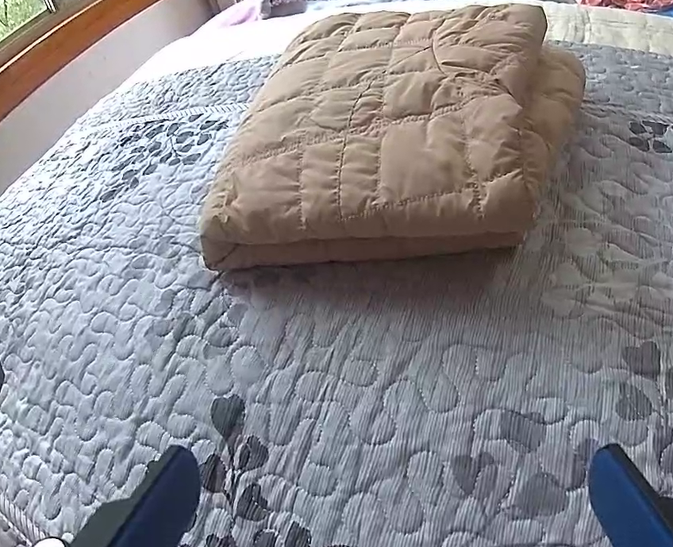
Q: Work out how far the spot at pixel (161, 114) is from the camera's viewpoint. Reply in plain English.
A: Maybe 61.6 centimetres.
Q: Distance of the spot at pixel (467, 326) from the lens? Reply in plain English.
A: About 27.0 centimetres.
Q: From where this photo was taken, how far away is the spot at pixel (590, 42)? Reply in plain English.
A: That's 47.9 centimetres.
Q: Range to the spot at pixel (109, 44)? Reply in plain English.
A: The depth is 150.3 centimetres.
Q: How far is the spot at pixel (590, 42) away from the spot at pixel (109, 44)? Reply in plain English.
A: About 163.1 centimetres, straight-line.
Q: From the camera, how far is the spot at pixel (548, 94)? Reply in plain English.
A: That's 30.5 centimetres.
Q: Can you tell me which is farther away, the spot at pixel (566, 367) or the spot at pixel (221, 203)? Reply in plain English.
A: Probably the spot at pixel (221, 203).
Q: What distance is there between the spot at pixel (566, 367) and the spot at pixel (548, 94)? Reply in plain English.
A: 19.4 centimetres or so.
